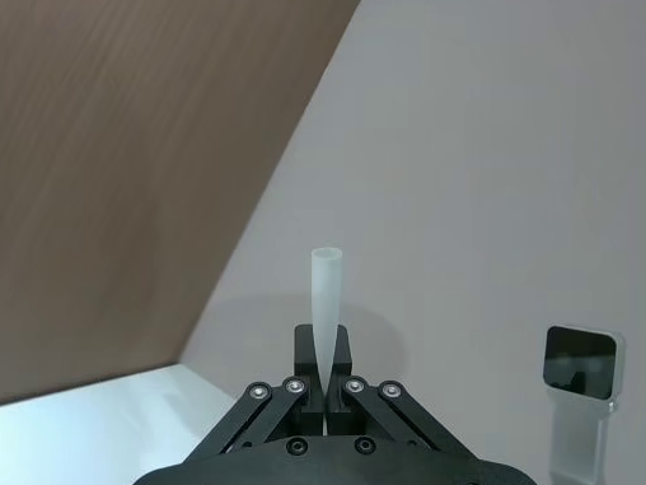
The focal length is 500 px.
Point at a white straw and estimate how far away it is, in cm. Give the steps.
Pixel: (323, 327)
Edges: (326, 248), (326, 390)
Apparent size = 390 - 248 = 142 px
Actual size ≈ 4.6 cm
Distance = focal length * actual size / apparent size = 500 * 4.6 / 142 = 16.2 cm
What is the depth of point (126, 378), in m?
0.72
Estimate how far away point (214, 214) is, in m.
0.74
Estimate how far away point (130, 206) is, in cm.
55.6
